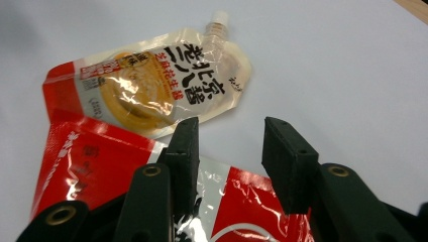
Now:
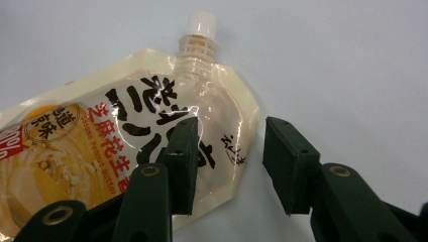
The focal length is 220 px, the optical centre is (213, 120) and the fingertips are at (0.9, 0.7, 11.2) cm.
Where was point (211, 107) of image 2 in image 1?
[223, 63]
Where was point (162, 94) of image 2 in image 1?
[194, 54]
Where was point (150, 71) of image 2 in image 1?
[188, 40]
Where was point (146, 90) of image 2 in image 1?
[186, 50]
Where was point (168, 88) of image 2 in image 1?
[198, 51]
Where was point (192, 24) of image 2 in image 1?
[214, 17]
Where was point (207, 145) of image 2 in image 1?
[220, 83]
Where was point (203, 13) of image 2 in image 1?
[221, 11]
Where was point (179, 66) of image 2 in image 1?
[205, 39]
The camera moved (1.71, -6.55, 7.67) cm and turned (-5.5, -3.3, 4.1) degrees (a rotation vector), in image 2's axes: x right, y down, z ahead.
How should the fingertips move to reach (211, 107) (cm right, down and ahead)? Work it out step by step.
In image 1: (223, 63)
Lens distortion: small
With the camera's turn undone = (223, 63) rotated by (5.5, 3.3, -4.1) degrees = (231, 39)
Shift in y = 39 − 107 = -68 px
Pixels from centre = 39 − 120 = -81 px
Depth = (focal length × move down − pixels from centre × move ahead) / shift = (220 × (-6.55) − (-81) × 7.67) / (-68) = (-1441 − (-621.27)) / (-68) = -819.73 / (-68) = 12.1 cm
Right of the camera = (x − centre x) × depth / focal length = (211 − 213) × 12.1 / 220 = -0.1 cm
Down from the camera = (y − centre y) × depth / focal length = (107 − 120) × 12.1 / 220 = -0.7 cm
Offset = (right, down, depth) − fingertips = (-0.1, -0.7, 12.1) − (0.9, 0.7, 11.2) = (-1.0, -1.4, 0.9) cm
Would the fingertips close on that exact spot? maybe
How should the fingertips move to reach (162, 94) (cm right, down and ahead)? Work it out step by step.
In image 1: (194, 54)
Lens distortion: small
With the camera's turn undone = (194, 54) rotated by (5.5, 3.3, -4.1) degrees = (201, 32)
Shift in y = 32 − 94 = -62 px
Pixels from centre = 32 − 120 = -88 px
Depth = (focal length × move down − pixels from centre × move ahead) / shift = (220 × (-6.55) − (-88) × 7.67) / (-62) = (-1441 − (-674.96)) / (-62) = -766.04 / (-62) = 12.4 cm
Right of the camera = (x − centre x) × depth / focal length = (162 − 213) × 12.4 / 220 = -2.9 cm
Down from the camera = (y − centre y) × depth / focal length = (94 − 120) × 12.4 / 220 = -1.5 cm
Offset = (right, down, depth) − fingertips = (-2.9, -1.5, 12.4) − (0.9, 0.7, 11.2) = (-3.8, -2.2, 1.2) cm
Would the fingertips close on that exact spot? no
